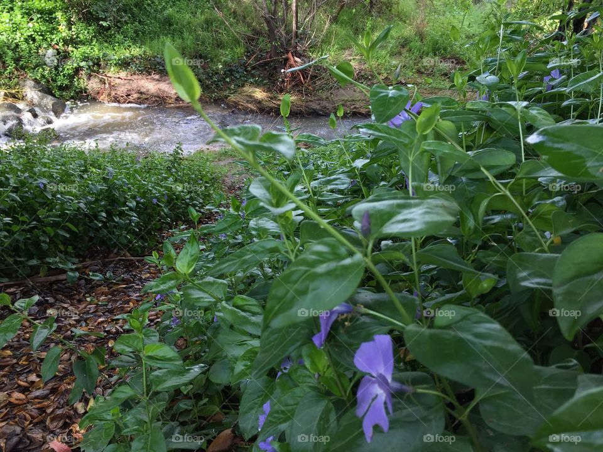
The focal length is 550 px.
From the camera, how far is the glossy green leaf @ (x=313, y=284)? 26.2 cm
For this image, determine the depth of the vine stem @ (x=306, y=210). 28.0 cm
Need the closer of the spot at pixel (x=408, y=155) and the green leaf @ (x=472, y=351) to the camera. the green leaf @ (x=472, y=351)
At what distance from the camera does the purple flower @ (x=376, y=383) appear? 28.4 cm
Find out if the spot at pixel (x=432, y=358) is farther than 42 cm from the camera no
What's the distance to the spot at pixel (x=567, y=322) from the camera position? 26.6 cm
